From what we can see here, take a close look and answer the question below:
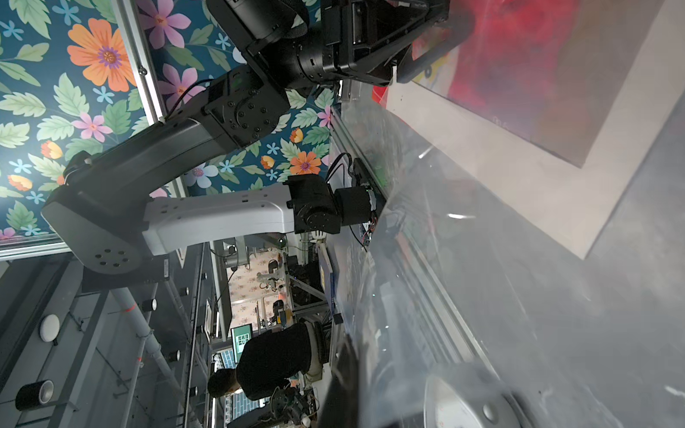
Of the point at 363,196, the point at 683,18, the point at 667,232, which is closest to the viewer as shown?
the point at 683,18

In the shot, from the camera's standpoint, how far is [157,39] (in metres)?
0.559

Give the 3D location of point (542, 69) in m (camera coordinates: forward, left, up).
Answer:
(0.185, -0.136, 0.092)

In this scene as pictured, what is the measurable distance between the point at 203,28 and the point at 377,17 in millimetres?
490

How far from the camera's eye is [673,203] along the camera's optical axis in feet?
0.443

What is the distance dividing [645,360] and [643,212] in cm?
7.9

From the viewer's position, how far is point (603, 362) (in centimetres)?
18.2

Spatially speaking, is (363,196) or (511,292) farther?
(363,196)

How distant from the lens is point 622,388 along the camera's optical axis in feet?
0.570

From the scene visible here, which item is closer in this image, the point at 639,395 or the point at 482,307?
the point at 639,395

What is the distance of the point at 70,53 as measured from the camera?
541 millimetres

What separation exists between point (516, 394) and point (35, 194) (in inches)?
37.26

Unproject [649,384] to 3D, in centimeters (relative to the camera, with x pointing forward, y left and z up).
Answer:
(16.0, -17.1, -8.9)

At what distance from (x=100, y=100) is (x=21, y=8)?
0.156 metres

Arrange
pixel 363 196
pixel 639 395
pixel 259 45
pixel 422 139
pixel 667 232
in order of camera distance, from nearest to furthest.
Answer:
pixel 667 232 < pixel 639 395 < pixel 259 45 < pixel 422 139 < pixel 363 196

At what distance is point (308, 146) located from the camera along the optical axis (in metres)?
0.782

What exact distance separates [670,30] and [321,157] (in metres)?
0.725

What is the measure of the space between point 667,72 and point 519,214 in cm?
11.7

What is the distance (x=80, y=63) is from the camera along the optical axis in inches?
21.82

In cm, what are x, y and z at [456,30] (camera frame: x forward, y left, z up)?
(25.8, -10.7, 16.2)

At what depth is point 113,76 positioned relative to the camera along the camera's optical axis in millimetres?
579

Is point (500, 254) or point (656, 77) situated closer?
point (656, 77)

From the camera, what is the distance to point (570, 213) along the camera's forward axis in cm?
18.4
